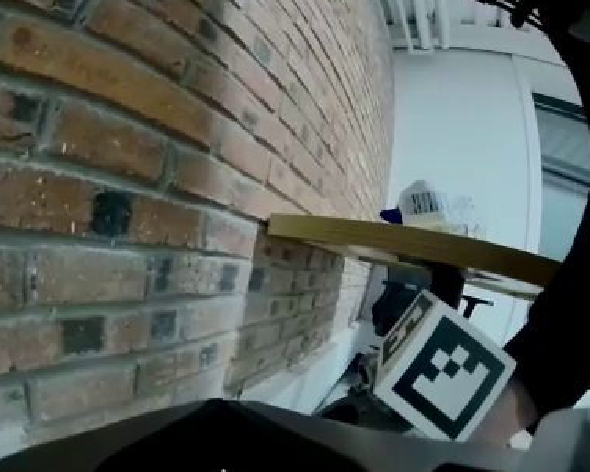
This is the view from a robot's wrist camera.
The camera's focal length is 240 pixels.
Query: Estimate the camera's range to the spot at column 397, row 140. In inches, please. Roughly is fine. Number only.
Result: 76
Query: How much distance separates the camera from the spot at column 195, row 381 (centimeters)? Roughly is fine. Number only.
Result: 28
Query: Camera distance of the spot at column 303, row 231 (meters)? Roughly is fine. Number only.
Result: 0.35
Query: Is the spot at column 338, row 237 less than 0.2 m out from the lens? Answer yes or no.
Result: No
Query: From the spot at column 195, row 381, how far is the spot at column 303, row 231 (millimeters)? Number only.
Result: 276
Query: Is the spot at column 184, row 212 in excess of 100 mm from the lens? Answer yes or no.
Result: Yes
